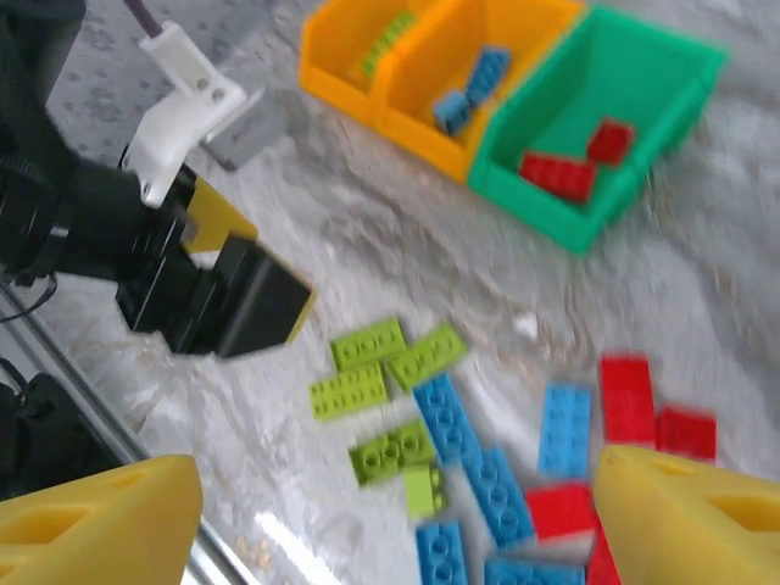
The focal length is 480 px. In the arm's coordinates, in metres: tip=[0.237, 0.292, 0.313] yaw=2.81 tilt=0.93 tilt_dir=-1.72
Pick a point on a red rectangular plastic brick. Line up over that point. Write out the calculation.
Red rectangular plastic brick: pixel (562, 508)
Going straight down, the gripper lands at: (491, 513)
Error right in the picture ≈ 0.047 m
Error up in the picture ≈ 0.001 m
Picture right, in the arm's axes = (cos(yaw), sin(yaw)) = (cos(2.81), sin(2.81)) = (-0.946, 0.326)
Picture up, in the arm's axes = (-sin(yaw), cos(yaw)) = (-0.326, -0.946)
Move = error right · picture right + error up · picture up = 0.047 · (-0.946, 0.326) + 0.001 · (-0.326, -0.946) = (-0.045, 0.014) m
New position = tip + move = (0.237, 0.292) + (-0.045, 0.014) = (0.192, 0.306) m
Length of the move = √((-0.045)² + 0.014²) = 0.047 m
Already lined up (within 0.02 m)? 0.047 ≥ 0.02, so no
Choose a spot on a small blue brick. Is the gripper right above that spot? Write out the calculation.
Small blue brick: pixel (494, 486)
Going straight down, the gripper lands at: (491, 513)
Error right in the picture ≈ 0.005 m
Error up in the picture ≈ 0.017 m
Picture right, in the arm's axes = (cos(yaw), sin(yaw)) = (cos(2.81), sin(2.81)) = (-0.946, 0.326)
Picture up, in the arm's axes = (-sin(yaw), cos(yaw)) = (-0.326, -0.946)
Move = error right · picture right + error up · picture up = 0.005 · (-0.946, 0.326) + 0.017 · (-0.326, -0.946) = (-0.010, -0.014) m
New position = tip + move = (0.237, 0.292) + (-0.010, -0.014) = (0.227, 0.278) m
Length of the move = √((-0.010)² + (-0.014)²) = 0.017 m
Lined up (within 0.02 m)? 0.017 < 0.02, so yes
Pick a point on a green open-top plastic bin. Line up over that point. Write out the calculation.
Green open-top plastic bin: pixel (624, 70)
Going straight down, the gripper lands at: (491, 513)
Error right in the picture ≈ 0.157 m
Error up in the picture ≈ 0.348 m
Picture right, in the arm's axes = (cos(yaw), sin(yaw)) = (cos(2.81), sin(2.81)) = (-0.946, 0.326)
Picture up, in the arm's axes = (-sin(yaw), cos(yaw)) = (-0.326, -0.946)
Move = error right · picture right + error up · picture up = 0.157 · (-0.946, 0.326) + 0.348 · (-0.326, -0.946) = (-0.262, -0.278) m
New position = tip + move = (0.237, 0.292) + (-0.262, -0.278) = (-0.025, 0.014) m
Length of the move = √((-0.262)² + (-0.278)²) = 0.382 m
Already lined up (within 0.02 m)? 0.382 ≥ 0.02, so no
